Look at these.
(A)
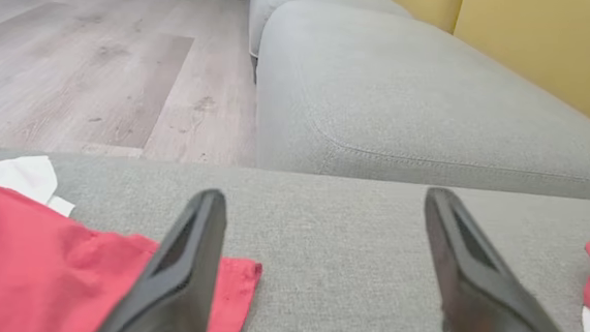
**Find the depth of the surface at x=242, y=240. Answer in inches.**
12.2 in

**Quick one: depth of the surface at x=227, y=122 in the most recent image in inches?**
57.8 in

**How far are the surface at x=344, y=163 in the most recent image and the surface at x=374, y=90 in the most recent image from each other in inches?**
6.9 in

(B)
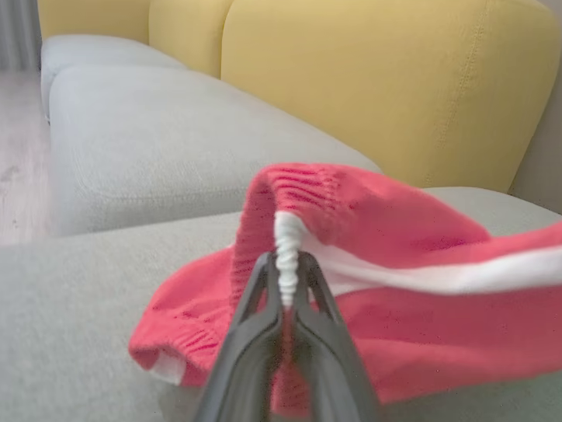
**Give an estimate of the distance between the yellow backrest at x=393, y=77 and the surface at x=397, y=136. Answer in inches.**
4.6 in

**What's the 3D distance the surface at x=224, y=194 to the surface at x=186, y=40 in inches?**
59.6 in

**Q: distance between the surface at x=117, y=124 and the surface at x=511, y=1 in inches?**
28.3 in

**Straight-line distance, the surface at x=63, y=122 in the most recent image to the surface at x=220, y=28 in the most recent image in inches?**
36.8 in

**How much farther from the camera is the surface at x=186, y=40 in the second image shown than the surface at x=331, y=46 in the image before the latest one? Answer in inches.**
33.7 in

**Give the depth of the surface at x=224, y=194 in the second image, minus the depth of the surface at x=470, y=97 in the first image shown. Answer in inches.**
-7.7 in

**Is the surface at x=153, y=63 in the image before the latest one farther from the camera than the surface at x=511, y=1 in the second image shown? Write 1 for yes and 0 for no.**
1

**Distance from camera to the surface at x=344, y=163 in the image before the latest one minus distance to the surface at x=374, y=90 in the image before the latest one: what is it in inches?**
-5.0 in

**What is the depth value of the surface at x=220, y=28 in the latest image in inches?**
60.0 in

